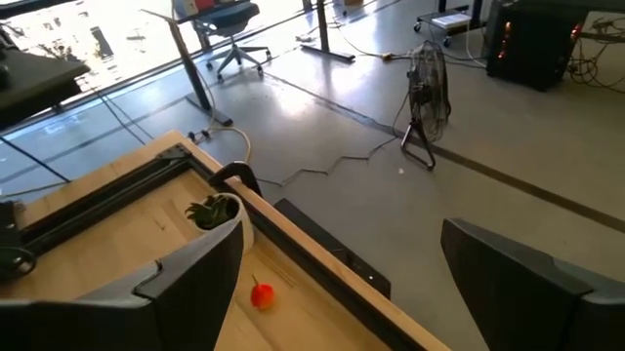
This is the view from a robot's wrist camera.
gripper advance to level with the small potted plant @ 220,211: 31.2 cm
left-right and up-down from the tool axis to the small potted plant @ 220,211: Left: 15.3 cm, down: 15.2 cm
